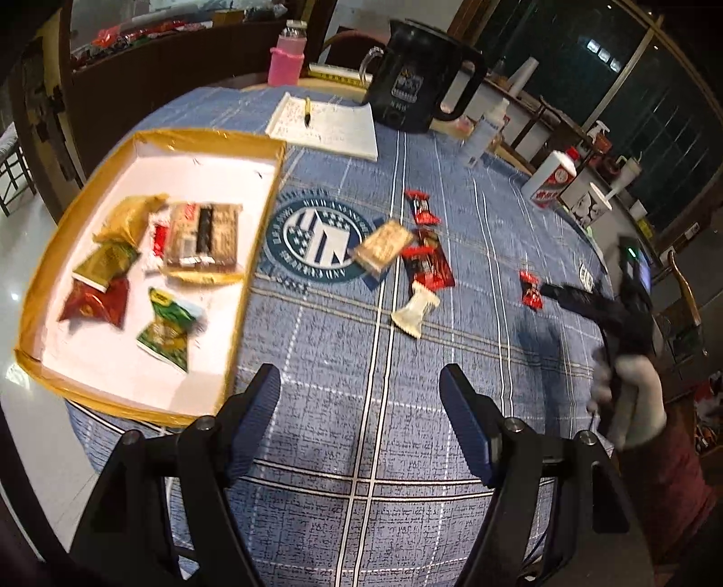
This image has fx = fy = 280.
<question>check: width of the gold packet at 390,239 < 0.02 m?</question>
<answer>No</answer>
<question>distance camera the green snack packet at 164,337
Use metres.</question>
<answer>0.162 m</answer>
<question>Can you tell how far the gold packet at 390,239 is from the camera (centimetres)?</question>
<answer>29.9 cm</answer>
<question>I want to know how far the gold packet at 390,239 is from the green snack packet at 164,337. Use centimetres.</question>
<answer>23.9 cm</answer>
